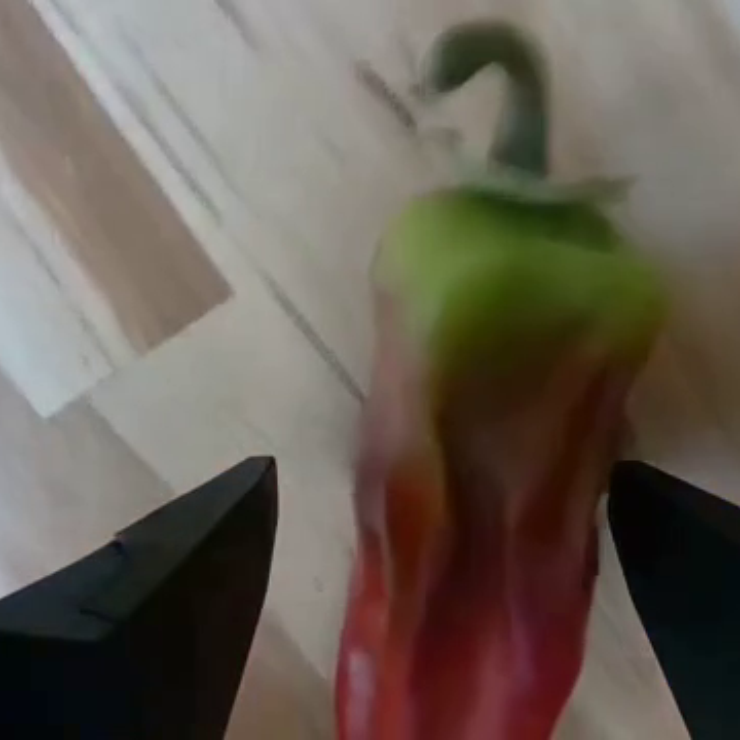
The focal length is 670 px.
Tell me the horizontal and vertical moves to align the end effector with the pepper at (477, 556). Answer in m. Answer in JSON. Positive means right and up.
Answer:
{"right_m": 0.002, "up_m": -0.002}
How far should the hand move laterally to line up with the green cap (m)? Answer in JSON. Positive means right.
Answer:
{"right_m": 0.005}
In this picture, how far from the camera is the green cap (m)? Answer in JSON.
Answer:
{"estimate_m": 0.086}
